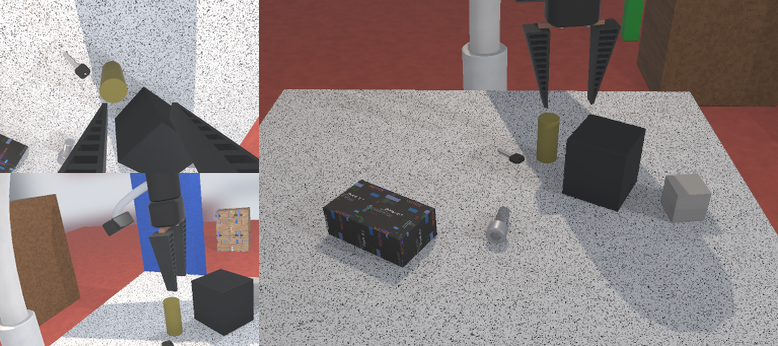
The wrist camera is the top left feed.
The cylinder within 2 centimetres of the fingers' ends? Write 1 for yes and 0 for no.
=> 0
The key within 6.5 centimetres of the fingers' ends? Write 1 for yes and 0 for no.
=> 0
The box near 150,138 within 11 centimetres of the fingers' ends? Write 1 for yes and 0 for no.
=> 1
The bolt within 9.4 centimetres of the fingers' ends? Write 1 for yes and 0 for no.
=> 0
